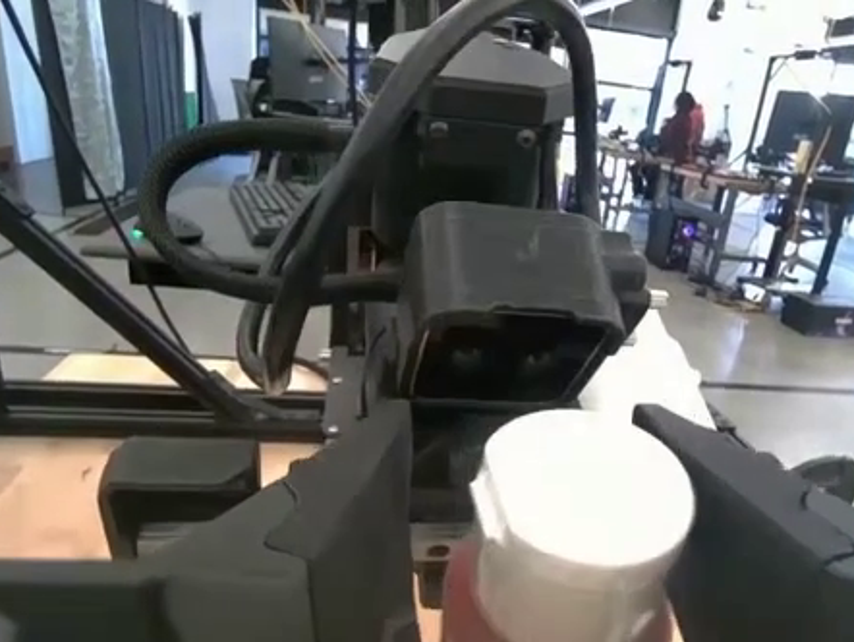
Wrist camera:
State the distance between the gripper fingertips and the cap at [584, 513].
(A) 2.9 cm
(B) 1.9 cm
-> A
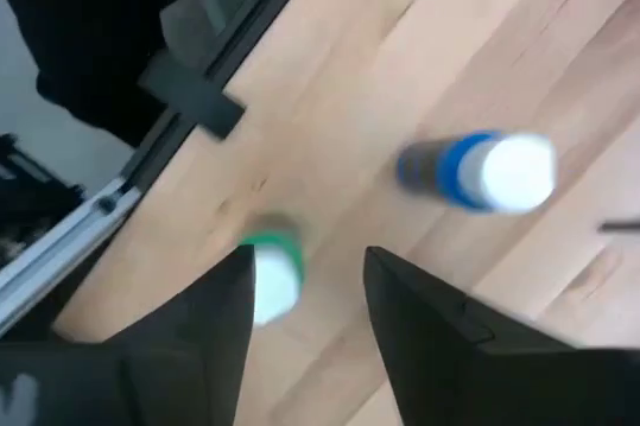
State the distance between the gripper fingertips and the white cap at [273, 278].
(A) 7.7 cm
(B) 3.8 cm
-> B
